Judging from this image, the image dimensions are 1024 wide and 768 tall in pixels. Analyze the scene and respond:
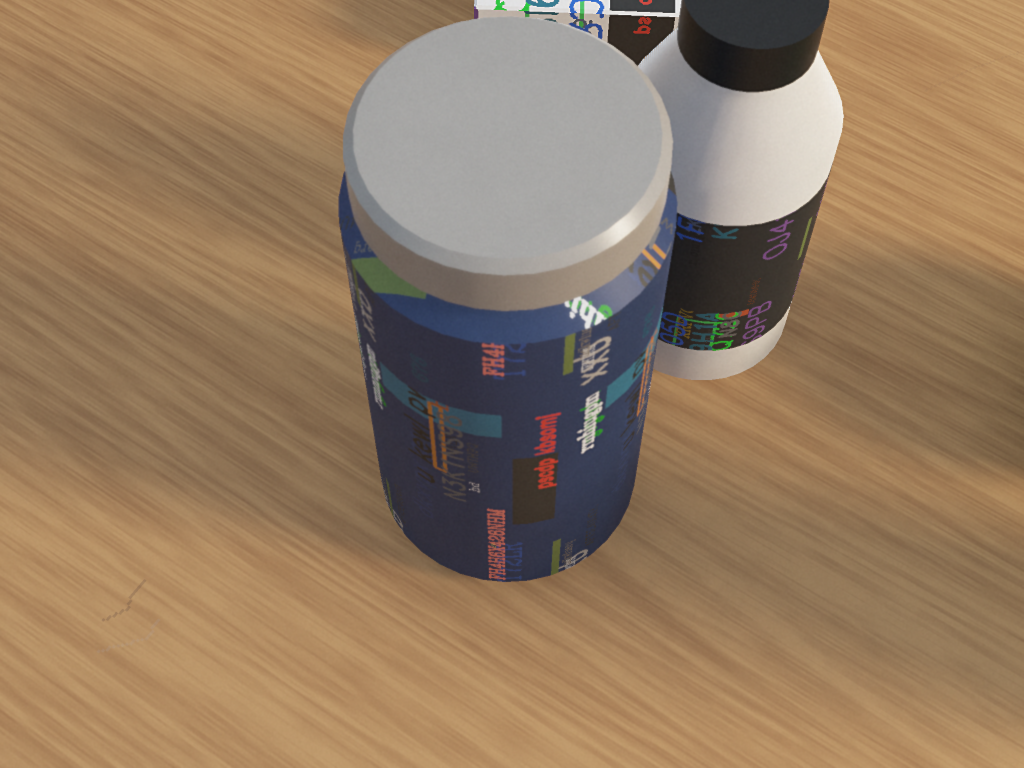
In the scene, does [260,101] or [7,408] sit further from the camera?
[260,101]

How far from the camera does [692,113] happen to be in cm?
32.1

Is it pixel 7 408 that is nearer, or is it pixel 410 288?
pixel 410 288

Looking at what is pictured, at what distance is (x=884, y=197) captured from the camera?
16.79 inches

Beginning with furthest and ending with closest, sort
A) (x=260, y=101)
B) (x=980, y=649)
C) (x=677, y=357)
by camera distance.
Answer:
(x=260, y=101), (x=677, y=357), (x=980, y=649)

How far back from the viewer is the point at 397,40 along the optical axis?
456mm

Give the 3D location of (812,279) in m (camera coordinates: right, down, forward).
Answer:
(0.082, -0.029, 0.412)

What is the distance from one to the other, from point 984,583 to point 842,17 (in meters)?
0.186

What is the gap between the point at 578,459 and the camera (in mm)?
314

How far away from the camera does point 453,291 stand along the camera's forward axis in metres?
0.260

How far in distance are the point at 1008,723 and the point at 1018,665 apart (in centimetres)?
1.5

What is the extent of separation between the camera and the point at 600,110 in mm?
269

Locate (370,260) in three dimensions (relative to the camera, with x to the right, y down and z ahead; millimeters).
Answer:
(-26, -22, 274)

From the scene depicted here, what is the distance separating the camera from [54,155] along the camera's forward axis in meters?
0.434

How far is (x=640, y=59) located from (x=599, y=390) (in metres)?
0.177

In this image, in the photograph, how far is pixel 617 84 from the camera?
272 millimetres
